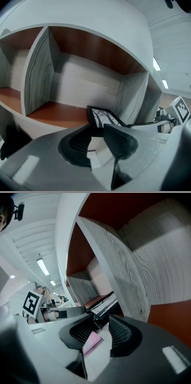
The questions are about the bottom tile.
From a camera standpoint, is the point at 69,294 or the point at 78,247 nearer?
the point at 78,247

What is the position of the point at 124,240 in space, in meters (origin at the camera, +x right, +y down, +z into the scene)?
(0.079, -0.138, 0.115)

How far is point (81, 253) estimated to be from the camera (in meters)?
0.186

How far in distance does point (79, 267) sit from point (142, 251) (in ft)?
0.948

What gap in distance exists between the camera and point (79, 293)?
338 mm

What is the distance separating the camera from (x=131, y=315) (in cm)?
6.5

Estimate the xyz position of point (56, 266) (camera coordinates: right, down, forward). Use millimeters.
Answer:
(-2054, -1098, 2543)

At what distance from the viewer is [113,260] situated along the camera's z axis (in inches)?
2.62

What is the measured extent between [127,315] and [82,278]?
1.121 feet

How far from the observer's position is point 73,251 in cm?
15.7

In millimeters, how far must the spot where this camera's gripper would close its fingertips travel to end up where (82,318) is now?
38

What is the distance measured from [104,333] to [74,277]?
1.699 feet

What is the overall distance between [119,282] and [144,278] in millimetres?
128

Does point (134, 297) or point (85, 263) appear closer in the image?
point (134, 297)

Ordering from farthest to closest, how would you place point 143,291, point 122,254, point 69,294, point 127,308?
point 69,294 > point 143,291 > point 122,254 > point 127,308

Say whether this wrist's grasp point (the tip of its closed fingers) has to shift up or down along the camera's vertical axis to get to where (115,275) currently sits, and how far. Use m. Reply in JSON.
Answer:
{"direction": "up", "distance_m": 0.066}

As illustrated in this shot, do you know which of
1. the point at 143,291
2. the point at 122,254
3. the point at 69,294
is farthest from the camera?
the point at 69,294

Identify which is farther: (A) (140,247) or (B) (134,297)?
(A) (140,247)

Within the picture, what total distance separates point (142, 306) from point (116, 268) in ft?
0.305

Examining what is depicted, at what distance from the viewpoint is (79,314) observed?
15.2cm

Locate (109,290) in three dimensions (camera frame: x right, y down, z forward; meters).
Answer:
(0.067, 0.010, 0.273)

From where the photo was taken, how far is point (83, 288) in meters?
0.354

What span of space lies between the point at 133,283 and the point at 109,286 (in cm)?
17.8

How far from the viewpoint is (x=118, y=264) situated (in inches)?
2.78

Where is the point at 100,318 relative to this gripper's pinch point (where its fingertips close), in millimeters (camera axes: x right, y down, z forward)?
(3, 9, -3)

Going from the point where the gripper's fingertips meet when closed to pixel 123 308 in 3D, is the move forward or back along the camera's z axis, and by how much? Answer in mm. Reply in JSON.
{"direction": "back", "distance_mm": 41}

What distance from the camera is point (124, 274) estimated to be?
7.2 cm
